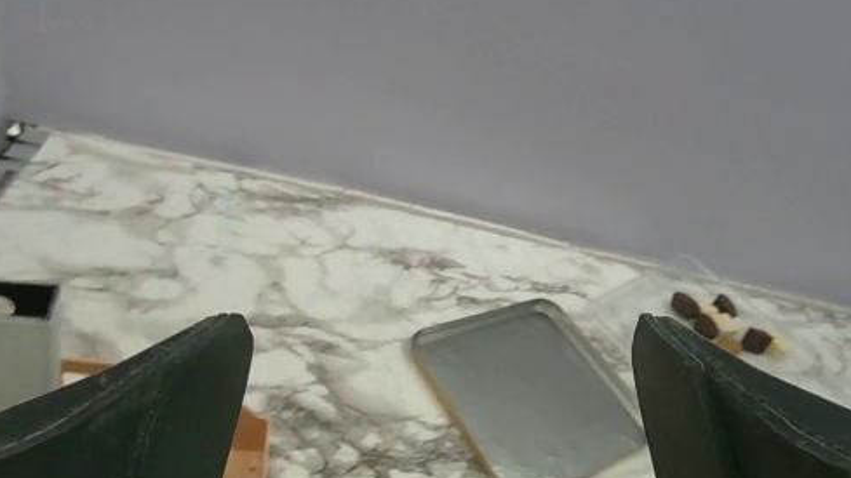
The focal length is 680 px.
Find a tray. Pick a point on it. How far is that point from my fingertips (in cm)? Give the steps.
Where the fingertips would meet: pixel (439, 333), depth ≈ 14.9 cm
Tray: pixel (528, 390), depth ≈ 62.9 cm
Forward = object depth - fingertip depth = 62.9 - 14.9 = 48.0 cm
Right of the fingertips ≈ 6.0 cm
Down from the fingertips ≈ 11.3 cm
Straight-line distance = √(forward² + right² + down²) = √(48.0² + 6.0² + 11.3²) = 49.7 cm
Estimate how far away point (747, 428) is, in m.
0.090
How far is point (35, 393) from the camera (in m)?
0.187
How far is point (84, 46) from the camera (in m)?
0.651
